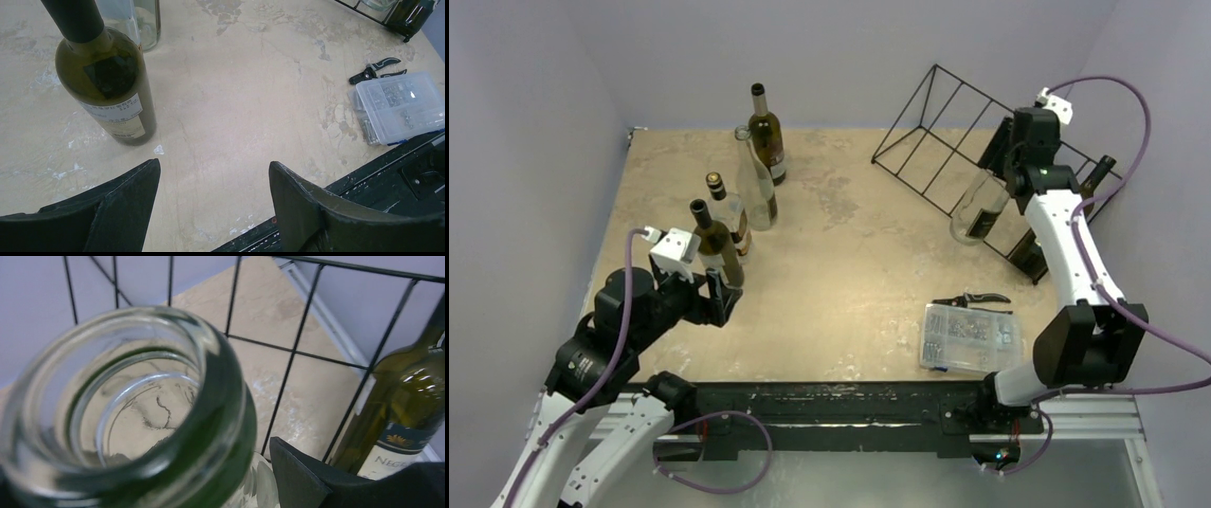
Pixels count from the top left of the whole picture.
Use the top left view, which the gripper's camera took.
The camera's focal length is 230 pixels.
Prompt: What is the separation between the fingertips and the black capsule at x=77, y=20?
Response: 12.4 centimetres

